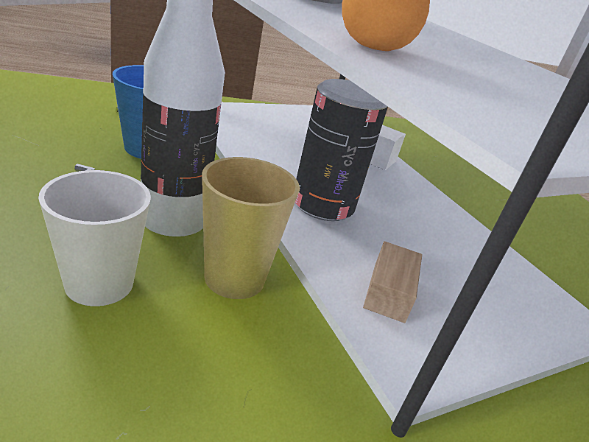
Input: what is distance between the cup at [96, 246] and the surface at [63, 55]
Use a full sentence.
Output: The direct distance between the cup at [96, 246] and the surface at [63, 55] works out to 2641 mm.
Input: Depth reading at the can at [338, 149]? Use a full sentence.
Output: The distance from the camera to the can at [338, 149] is 417 mm.
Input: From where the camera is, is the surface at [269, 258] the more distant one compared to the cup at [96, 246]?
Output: yes
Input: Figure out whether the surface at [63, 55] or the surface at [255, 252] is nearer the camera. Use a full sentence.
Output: Of the surface at [255, 252] and the surface at [63, 55], the camera is closer to the surface at [255, 252].
